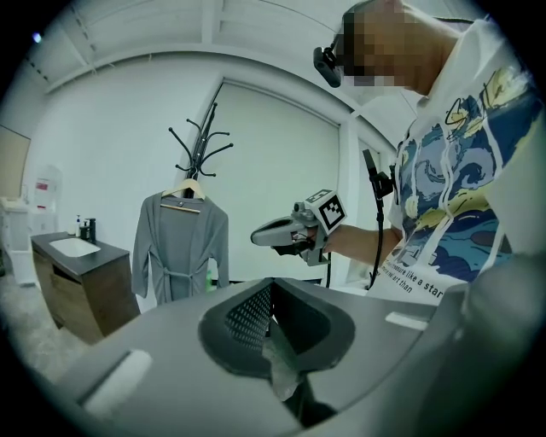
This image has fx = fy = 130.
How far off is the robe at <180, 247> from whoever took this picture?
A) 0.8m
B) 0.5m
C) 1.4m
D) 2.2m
B
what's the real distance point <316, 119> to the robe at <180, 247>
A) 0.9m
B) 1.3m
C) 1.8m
C
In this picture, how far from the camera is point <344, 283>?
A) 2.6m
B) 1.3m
B
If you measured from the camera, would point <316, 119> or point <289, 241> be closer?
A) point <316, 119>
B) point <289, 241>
B
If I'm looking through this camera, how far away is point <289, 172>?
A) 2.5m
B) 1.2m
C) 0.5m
B
